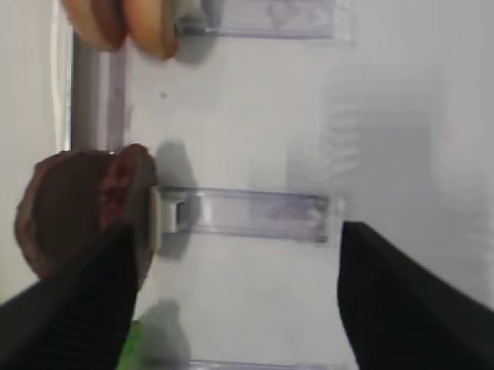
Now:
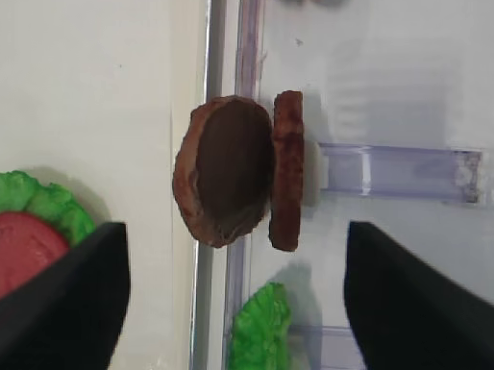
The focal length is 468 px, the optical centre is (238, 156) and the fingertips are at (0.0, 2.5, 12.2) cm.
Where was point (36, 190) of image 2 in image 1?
out of view
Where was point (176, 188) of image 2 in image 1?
[17, 236]
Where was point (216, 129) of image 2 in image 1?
[57, 181]
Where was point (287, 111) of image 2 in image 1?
[117, 167]
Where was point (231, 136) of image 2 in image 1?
[77, 186]
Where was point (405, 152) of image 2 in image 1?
[258, 196]
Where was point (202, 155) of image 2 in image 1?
[39, 206]
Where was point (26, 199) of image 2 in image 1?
out of view
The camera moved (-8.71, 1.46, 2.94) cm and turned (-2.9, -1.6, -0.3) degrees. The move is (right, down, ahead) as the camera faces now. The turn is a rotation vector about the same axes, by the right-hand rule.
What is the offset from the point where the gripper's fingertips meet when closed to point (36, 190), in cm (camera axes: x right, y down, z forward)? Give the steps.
Match in image 1: out of view, so can't triangulate
Depth by eye ≈ 30.8 cm
Right of the camera = (x - centre x) × depth / focal length = (36 - 238) × 30.8 / 468 = -13.3 cm
Down from the camera = (y - centre y) × depth / focal length = (190 - 156) × 30.8 / 468 = 2.2 cm
Offset = (right, down, depth) - fingertips = (-13.3, 2.2, 30.8) - (0.0, 2.5, 12.2) = (-13.3, -0.3, 18.6) cm
Between the fingers? no
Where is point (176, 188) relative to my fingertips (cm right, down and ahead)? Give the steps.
Match in image 1: (17, 236)
Lens distortion: small
With the camera's turn undone = (17, 236) rotated by (2.9, 1.6, 0.3) degrees = (34, 210)
Shift in x = 34 - 176 = -142 px
Pixels from centre = 34 - 238 = -204 px
Depth = (focal length × move right - pixels from centre × move ahead) / shift = (468 × (-8.71) - (-204) × 2.94) / (-142) = (-4076.28 - (-599.76)) / (-142) = -3476.52 / (-142) = 24.5 cm
Right of the camera = (x - centre x) × depth / focal length = (176 - 238) × 24.5 / 468 = -3.2 cm
Down from the camera = (y - centre y) × depth / focal length = (188 - 156) × 24.5 / 468 = 1.7 cm
Offset = (right, down, depth) - fingertips = (-3.2, 1.7, 24.5) - (0.0, 2.5, 12.2) = (-3.2, -0.8, 12.3) cm
Between the fingers? no
